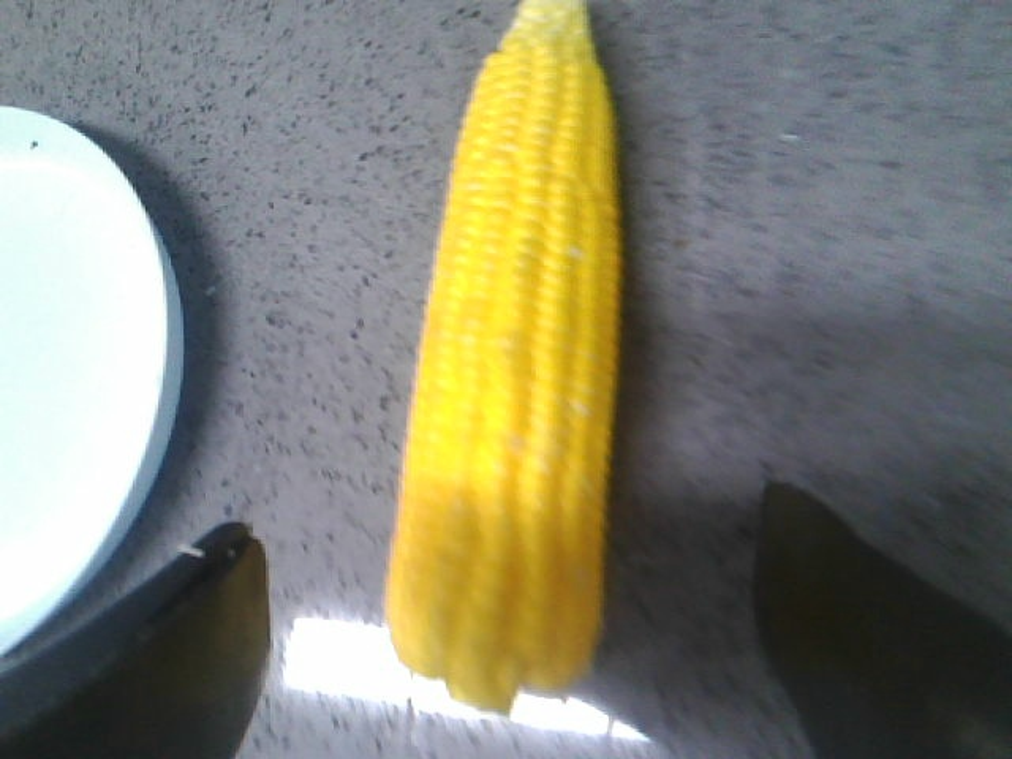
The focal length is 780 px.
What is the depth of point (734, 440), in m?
0.20
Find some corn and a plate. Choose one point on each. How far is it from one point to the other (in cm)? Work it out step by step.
Corn: pixel (497, 557), depth ≈ 15.8 cm
Plate: pixel (89, 299), depth ≈ 25.2 cm
Difference across the image ≈ 14.4 cm
Depth difference = 25.2 − 15.8 = 9.4 cm
Total distance = √(difference across the image² + depth difference²) = √(14.4² + 9.4²) = 17.2 cm
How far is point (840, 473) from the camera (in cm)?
19.1
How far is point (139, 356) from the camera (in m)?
0.24
